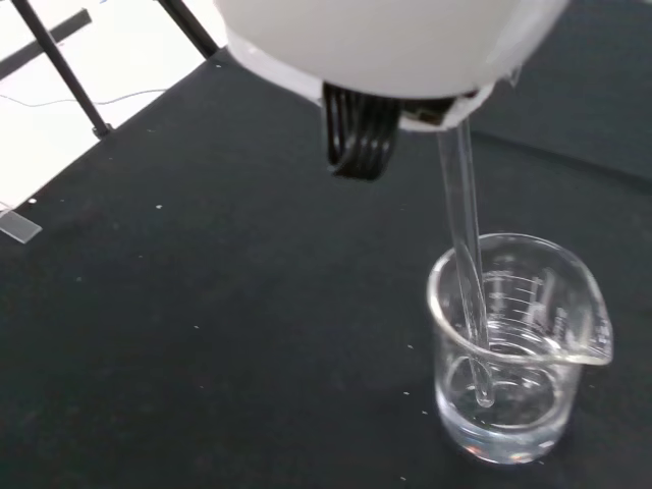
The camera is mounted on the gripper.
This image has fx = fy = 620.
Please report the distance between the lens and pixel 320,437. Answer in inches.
13.0 inches
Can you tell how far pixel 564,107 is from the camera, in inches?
18.9 inches
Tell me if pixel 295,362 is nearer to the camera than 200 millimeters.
nope
